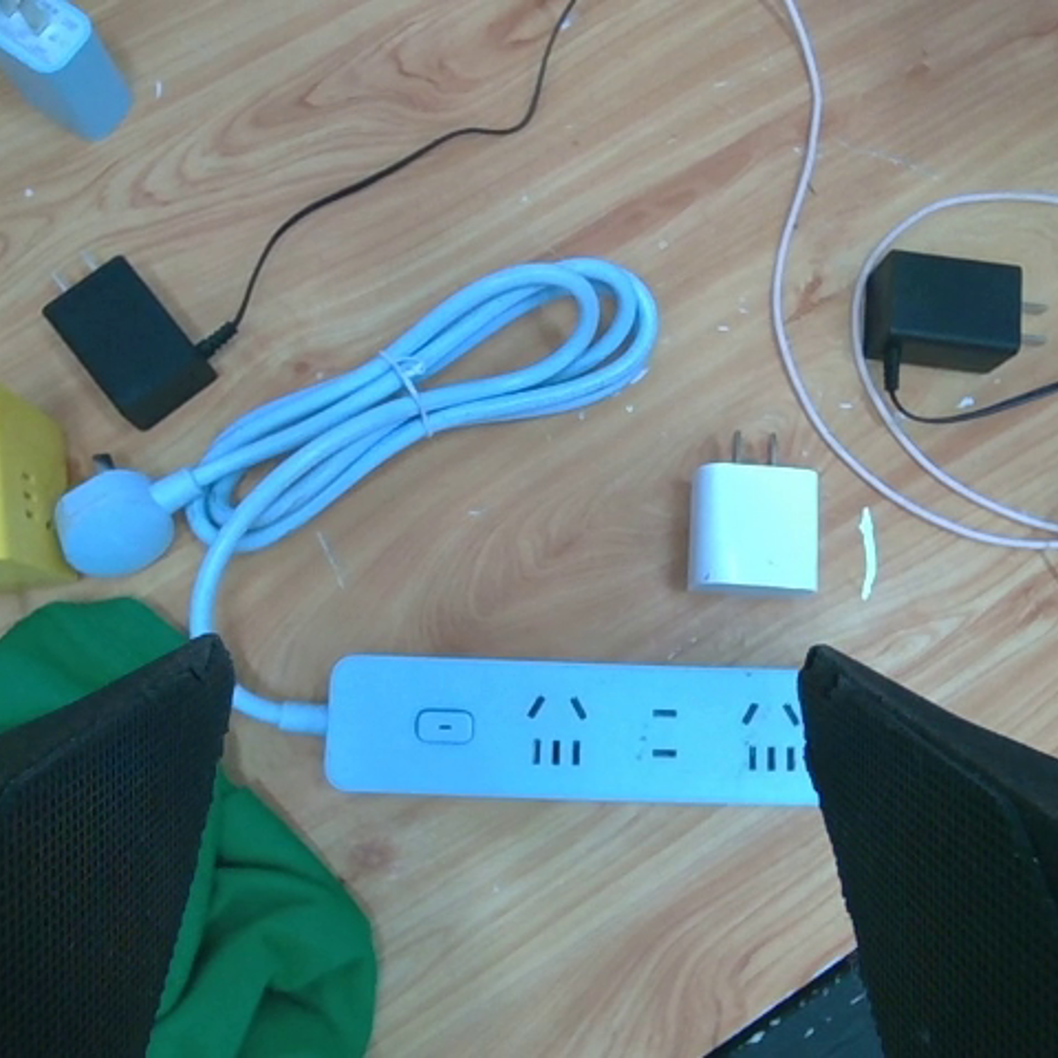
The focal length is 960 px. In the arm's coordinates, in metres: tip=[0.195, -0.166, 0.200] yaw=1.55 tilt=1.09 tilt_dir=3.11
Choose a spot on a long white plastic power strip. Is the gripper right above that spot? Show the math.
Long white plastic power strip: pixel (448, 726)
Where the gripper would land: (502, 706)
Error right in the image ~ -0.017 m
Error up in the image ~ -0.007 m
Image right, in the arm's axes = (cos(yaw), sin(yaw)) = (cos(1.55), sin(1.55)) = (0.021, 1.000)
Image up, in the arm's axes = (-sin(yaw), cos(yaw)) = (-1.000, 0.021)
Move = error right * image right + error up * image up = -0.017 * (0.021, 1.000) + (-0.007) * (-1.000, 0.021) = (0.007, -0.017) m
Target = tip + move = (0.195, -0.166) + (0.007, -0.017) = (0.202, -0.183) m
Length of the move = sqrt(0.007**2 + (-0.017)**2) = 0.018 m
Lined up (within 0.02 m)? 0.018 < 0.02, so yes
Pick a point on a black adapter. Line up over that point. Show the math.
Black adapter: pixel (144, 362)
Where the gripper would land: (502, 706)
Error right in the image ~ -0.125 m
Error up in the image ~ 0.112 m
Image right, in the arm's axes = (cos(yaw), sin(yaw)) = (cos(1.55), sin(1.55)) = (0.021, 1.000)
Image up, in the arm's axes = (-sin(yaw), cos(yaw)) = (-1.000, 0.021)
Move = error right * image right + error up * image up = -0.125 * (0.021, 1.000) + 0.112 * (-1.000, 0.021) = (-0.115, -0.123) m
Target = tip + move = (0.195, -0.166) + (-0.115, -0.123) = (0.080, -0.289) m
Length of the move = sqrt((-0.115)**2 + (-0.123)**2) = 0.168 m
Lined up before moving (within 0.02 m)? 0.168 >= 0.02, so no
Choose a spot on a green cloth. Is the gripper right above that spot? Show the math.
Green cloth: pixel (267, 997)
Where the gripper would land: (502, 706)
Error right in the image ~ -0.070 m
Error up in the image ~ -0.091 m
Image right, in the arm's axes = (cos(yaw), sin(yaw)) = (cos(1.55), sin(1.55)) = (0.021, 1.000)
Image up, in the arm's axes = (-sin(yaw), cos(yaw)) = (-1.000, 0.021)
Move = error right * image right + error up * image up = -0.070 * (0.021, 1.000) + (-0.091) * (-1.000, 0.021) = (0.090, -0.072) m
Target = tip + move = (0.195, -0.166) + (0.090, -0.072) = (0.285, -0.238) m
Length of the move = sqrt(0.090**2 + (-0.072)**2) = 0.115 m
Lined up (within 0.02 m)? 0.115 >= 0.02, so no
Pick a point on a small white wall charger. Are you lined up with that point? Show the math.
Small white wall charger: pixel (754, 497)
Where the gripper would land: (502, 706)
Error right in the image ~ 0.084 m
Error up in the image ~ 0.072 m
Image right, in the arm's axes = (cos(yaw), sin(yaw)) = (cos(1.55), sin(1.55)) = (0.021, 1.000)
Image up, in the arm's axes = (-sin(yaw), cos(yaw)) = (-1.000, 0.021)
Move = error right * image right + error up * image up = 0.084 * (0.021, 1.000) + 0.072 * (-1.000, 0.021) = (-0.070, 0.086) m
Target = tip + move = (0.195, -0.166) + (-0.070, 0.086) = (0.125, -0.080) m
Length of the move = sqrt((-0.070)**2 + 0.086**2) = 0.111 m
Lined up (within 0.02 m)? 0.111 >= 0.02, so no
